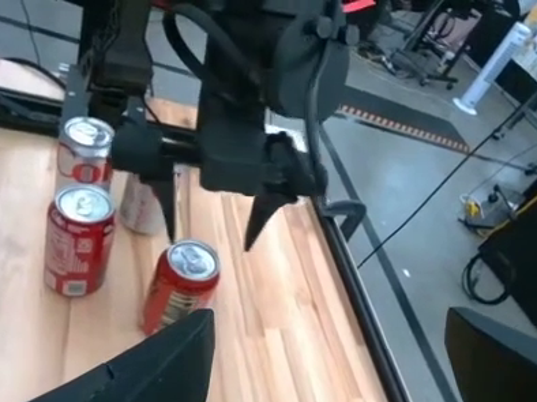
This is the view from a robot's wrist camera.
Query: In a straight line, how far is the silver-and-red can @ column 81, row 229 from the fingertips (millimeters)? No need to be exact. Tell me briefly.
Result: 383mm away.
